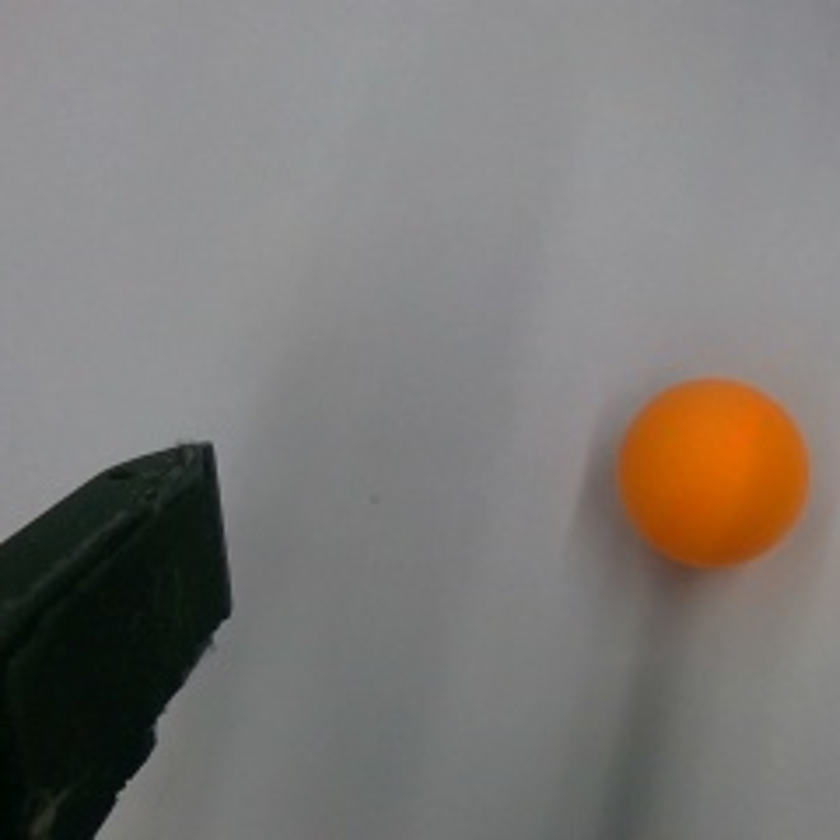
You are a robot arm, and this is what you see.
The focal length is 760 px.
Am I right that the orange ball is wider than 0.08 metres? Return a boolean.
False
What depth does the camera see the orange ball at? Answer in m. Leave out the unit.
0.149
